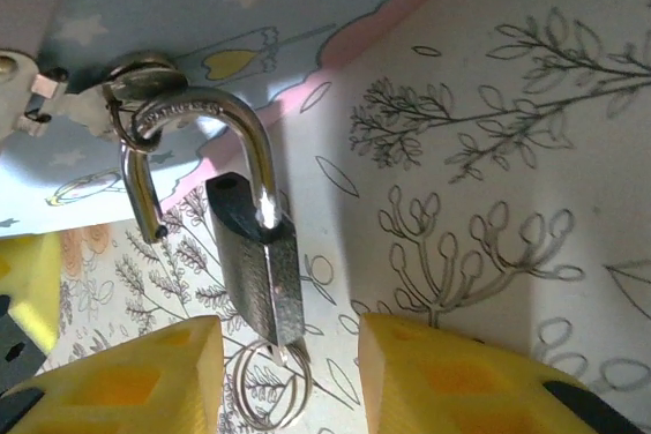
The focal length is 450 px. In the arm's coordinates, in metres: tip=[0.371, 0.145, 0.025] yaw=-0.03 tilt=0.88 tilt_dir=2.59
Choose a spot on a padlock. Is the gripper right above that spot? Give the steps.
Padlock: at (260, 259)
Spot straight below the gripper: (337, 317)
Error right in the image ≈ -0.004 m
Error up in the image ≈ 0.016 m
Image right, in the arm's axes = (cos(yaw), sin(yaw)) = (cos(-0.03), sin(-0.03)) = (1.000, -0.030)
Image up, in the arm's axes = (-sin(yaw), cos(yaw)) = (0.030, 1.000)
Move = error right × image right + error up × image up = -0.004 × (1.000, -0.030) + 0.016 × (0.030, 1.000) = (-0.004, 0.016) m
New position = tip + move = (0.371, 0.145) + (-0.004, 0.016) = (0.367, 0.161) m
Length of the move = √((-0.004)² + 0.016²) = 0.016 m
Lined up (within 0.02 m)? 0.016 < 0.02, so yes
